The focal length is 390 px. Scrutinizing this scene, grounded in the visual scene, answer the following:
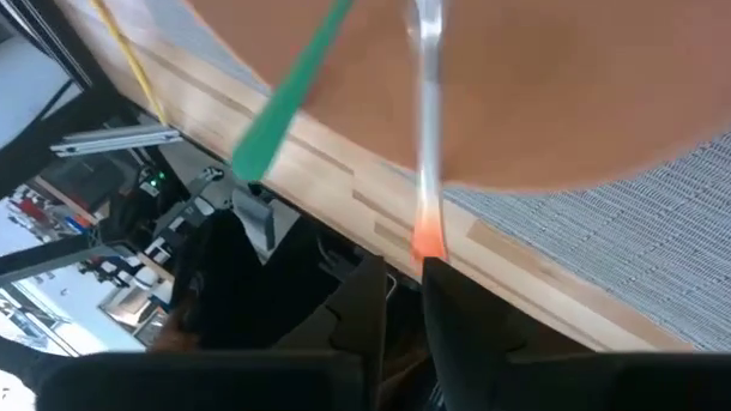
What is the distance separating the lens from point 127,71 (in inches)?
15.88

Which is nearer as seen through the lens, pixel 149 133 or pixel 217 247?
pixel 149 133

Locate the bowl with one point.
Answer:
(559,90)

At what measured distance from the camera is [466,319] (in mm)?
71

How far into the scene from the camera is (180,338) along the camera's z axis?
58.9cm

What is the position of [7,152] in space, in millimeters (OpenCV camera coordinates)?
(-344, -51, 370)

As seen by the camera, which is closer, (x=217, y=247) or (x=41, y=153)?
(x=41, y=153)

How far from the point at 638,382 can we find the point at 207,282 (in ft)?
2.22

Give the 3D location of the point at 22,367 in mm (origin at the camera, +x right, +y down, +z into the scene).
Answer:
(-483, 227, 543)

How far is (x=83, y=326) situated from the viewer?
2895 millimetres

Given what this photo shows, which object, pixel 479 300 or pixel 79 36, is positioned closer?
pixel 479 300

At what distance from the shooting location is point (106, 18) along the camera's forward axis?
345 millimetres

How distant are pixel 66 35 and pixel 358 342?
0.49 metres

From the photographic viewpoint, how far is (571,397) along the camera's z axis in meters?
0.04

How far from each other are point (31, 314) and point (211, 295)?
323.3 centimetres

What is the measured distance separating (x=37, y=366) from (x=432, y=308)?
2.274ft

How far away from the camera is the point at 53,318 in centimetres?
289.0

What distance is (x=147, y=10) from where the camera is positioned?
0.30m
